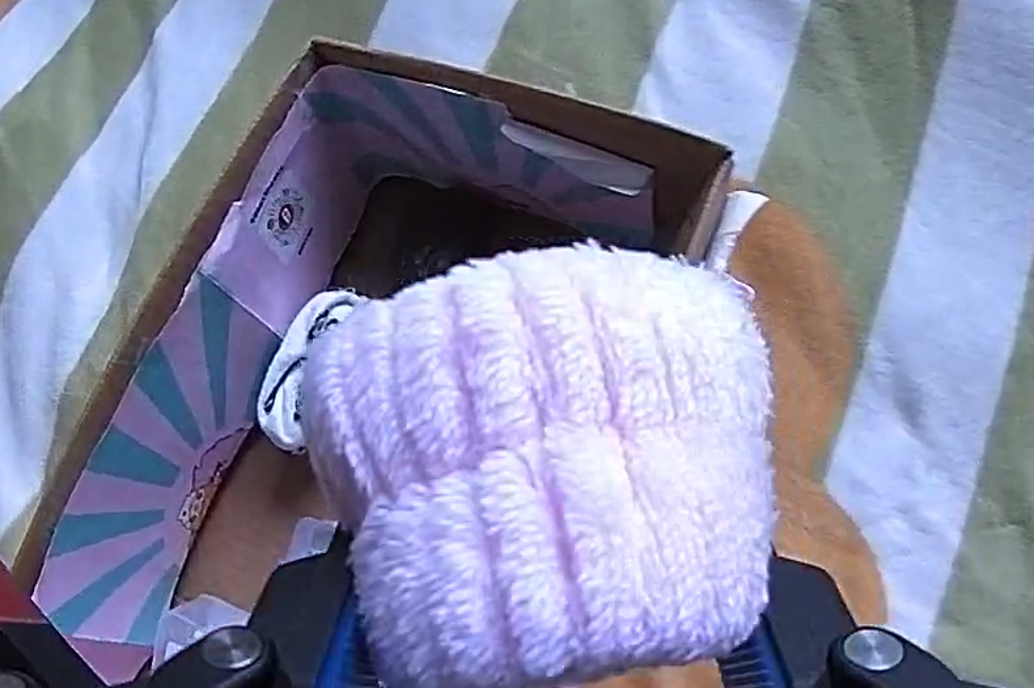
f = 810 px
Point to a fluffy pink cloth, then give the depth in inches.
x=552, y=478, 3.4 inches

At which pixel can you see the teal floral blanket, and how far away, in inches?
I can't tell, because I don't see any teal floral blanket.

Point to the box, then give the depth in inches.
x=123, y=394, 10.0 inches

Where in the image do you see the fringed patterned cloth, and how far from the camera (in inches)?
I don't see the fringed patterned cloth anywhere in the frame.

